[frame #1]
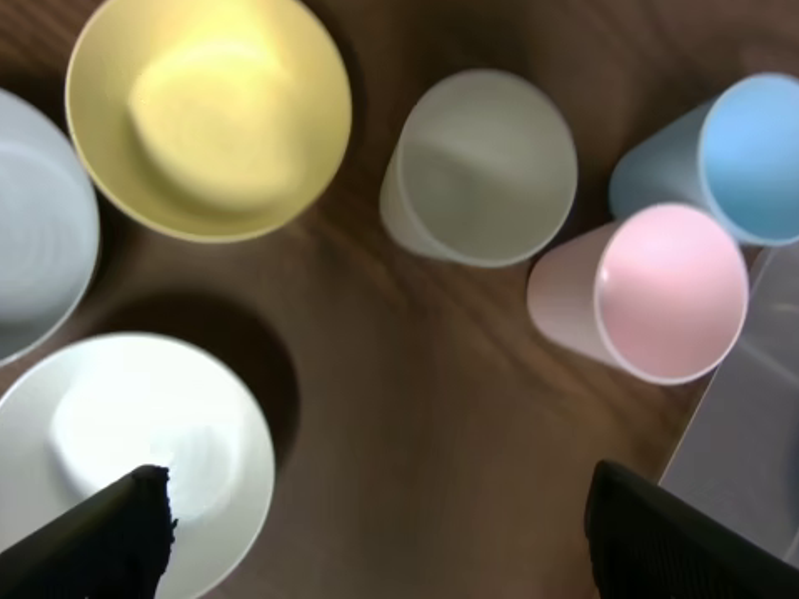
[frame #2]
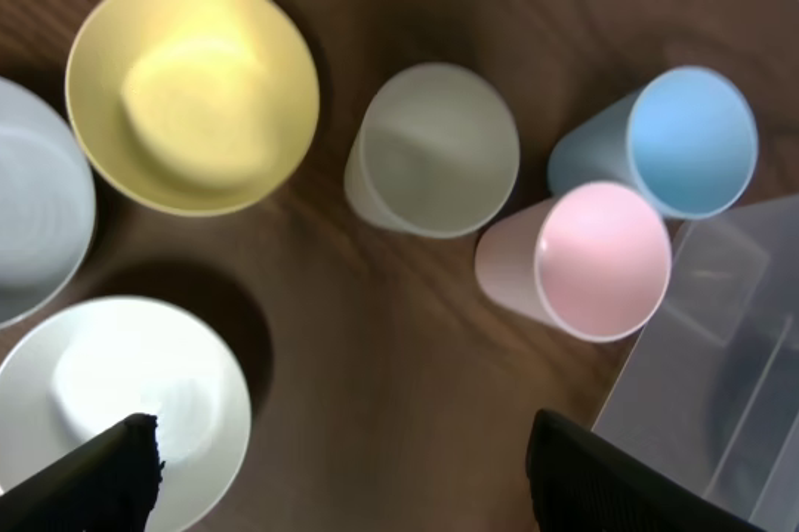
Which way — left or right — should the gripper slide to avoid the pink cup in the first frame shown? left
